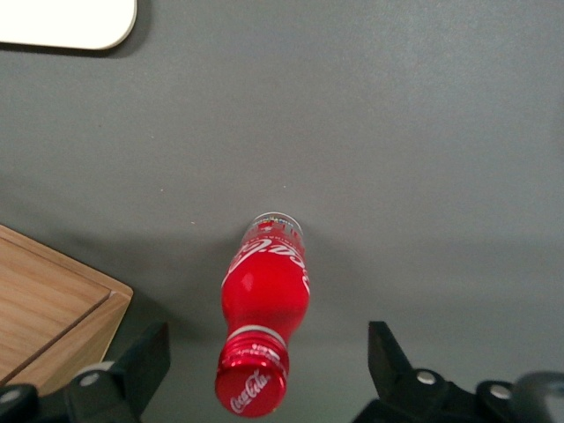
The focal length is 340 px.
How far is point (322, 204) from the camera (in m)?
0.297
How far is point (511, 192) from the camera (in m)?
0.296
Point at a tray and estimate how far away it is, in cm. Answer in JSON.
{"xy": [66, 23], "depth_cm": 26.1}
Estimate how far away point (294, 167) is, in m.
0.290
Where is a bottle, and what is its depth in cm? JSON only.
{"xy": [263, 304], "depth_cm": 16.6}
